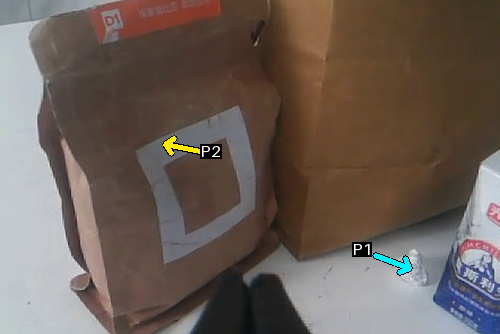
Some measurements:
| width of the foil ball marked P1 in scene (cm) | 1.6 |
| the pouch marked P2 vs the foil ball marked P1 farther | foil ball |
